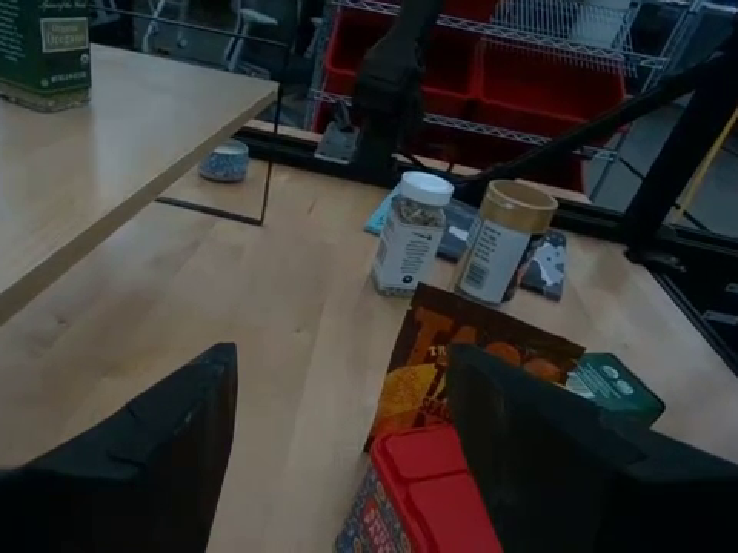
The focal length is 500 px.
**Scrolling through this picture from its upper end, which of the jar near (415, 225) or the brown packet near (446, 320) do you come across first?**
the jar

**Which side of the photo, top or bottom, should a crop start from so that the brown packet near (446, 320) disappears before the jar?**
bottom

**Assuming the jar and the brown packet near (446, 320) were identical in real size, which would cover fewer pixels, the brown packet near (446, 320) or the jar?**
the jar

